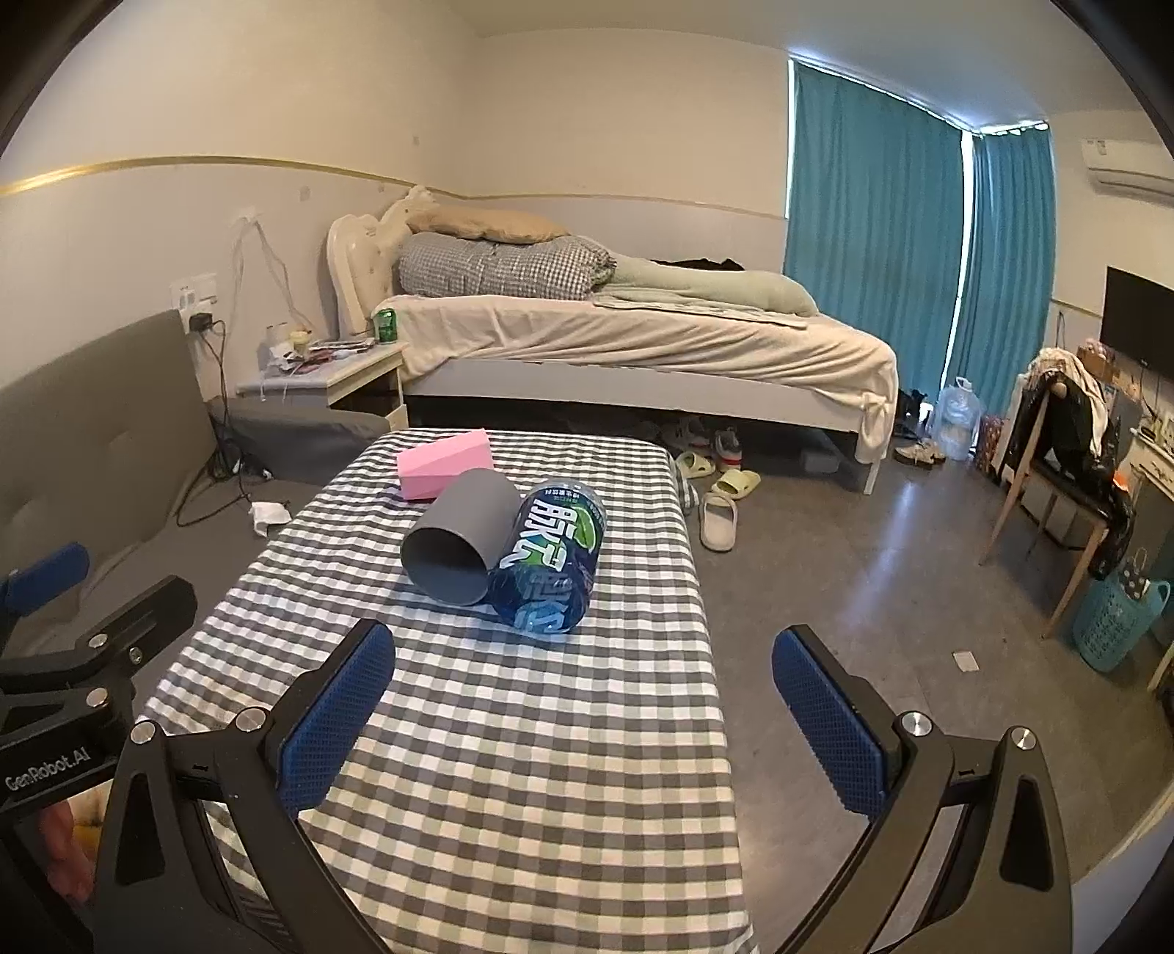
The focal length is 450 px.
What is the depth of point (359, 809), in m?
0.171
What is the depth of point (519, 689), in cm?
25.9
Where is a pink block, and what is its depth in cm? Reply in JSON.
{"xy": [430, 468], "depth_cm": 42.4}
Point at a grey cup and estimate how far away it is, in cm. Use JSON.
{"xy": [462, 534], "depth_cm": 29.4}
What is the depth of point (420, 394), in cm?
155.8
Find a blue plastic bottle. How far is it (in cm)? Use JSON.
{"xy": [540, 588], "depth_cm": 28.1}
